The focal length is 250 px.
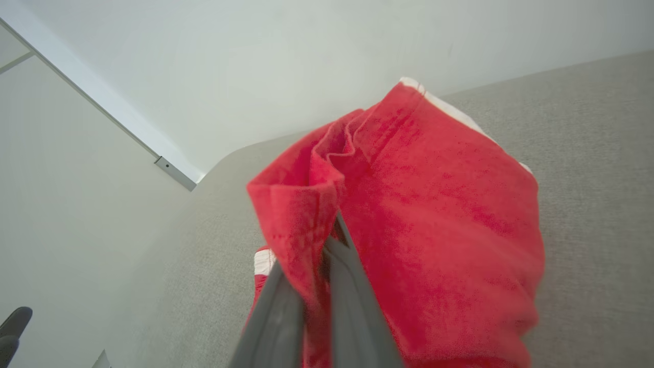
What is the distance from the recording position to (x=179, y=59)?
0.633 m

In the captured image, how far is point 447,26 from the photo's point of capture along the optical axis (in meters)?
0.375

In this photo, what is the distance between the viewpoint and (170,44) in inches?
23.87

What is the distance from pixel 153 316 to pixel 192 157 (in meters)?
0.705

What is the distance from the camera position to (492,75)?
1.309 feet

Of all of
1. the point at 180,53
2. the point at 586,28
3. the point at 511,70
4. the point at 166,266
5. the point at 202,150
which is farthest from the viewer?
the point at 202,150

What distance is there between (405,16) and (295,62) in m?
0.231

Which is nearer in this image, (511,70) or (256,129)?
(511,70)

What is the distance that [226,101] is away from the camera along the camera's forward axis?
0.681 metres

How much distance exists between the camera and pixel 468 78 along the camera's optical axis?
41.6cm

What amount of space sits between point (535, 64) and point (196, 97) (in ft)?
2.547

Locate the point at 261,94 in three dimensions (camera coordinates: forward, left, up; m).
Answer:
(0.618, 0.166, 0.271)

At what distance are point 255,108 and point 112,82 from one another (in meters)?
0.562

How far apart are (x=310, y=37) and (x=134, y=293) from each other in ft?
2.034

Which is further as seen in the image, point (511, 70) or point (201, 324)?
point (511, 70)

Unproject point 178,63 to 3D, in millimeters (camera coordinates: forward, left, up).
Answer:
(642, 394, 370)

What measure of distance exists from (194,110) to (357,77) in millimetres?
538

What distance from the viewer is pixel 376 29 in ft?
1.363

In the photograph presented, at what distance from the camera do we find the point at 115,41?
66.9cm

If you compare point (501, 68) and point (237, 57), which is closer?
point (501, 68)

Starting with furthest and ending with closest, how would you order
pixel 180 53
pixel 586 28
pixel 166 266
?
pixel 180 53 → pixel 166 266 → pixel 586 28

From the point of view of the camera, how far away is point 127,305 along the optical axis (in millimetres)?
488

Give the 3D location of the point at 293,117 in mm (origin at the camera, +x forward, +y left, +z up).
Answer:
(634, 90, 219)
